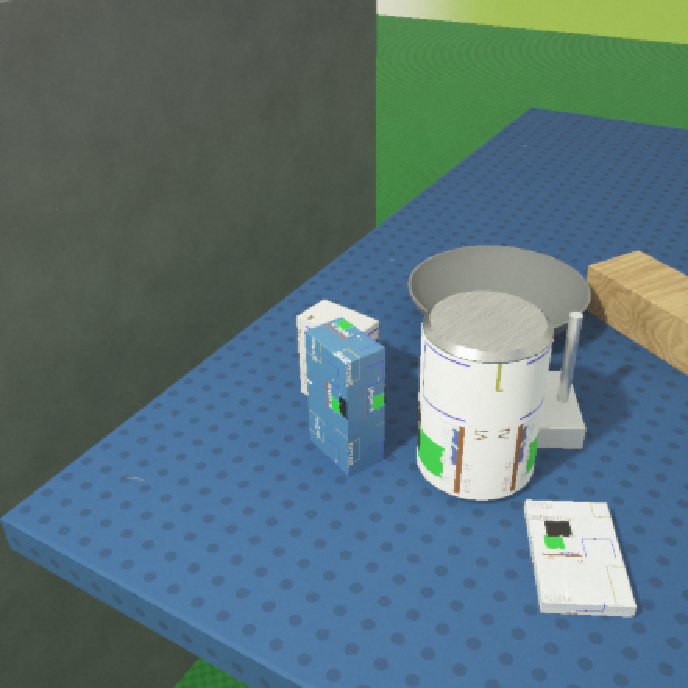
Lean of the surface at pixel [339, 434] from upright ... 0°
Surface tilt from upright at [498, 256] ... 29°
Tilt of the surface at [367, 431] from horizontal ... 90°
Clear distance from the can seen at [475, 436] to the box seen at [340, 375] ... 2.1 cm
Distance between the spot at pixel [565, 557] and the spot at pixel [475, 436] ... 8.2 cm
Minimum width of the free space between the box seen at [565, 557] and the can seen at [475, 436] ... 1.1 cm
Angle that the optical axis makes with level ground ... 33°
